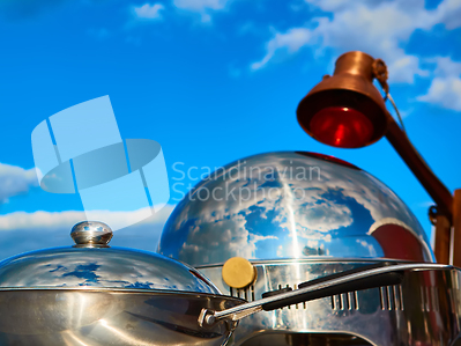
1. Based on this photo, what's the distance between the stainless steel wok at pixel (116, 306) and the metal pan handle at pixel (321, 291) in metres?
0.22 m.
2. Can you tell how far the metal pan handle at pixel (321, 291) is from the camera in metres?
1.08 m.
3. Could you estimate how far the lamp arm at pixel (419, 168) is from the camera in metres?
1.97 m.
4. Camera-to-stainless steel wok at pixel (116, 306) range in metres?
1.05 m.
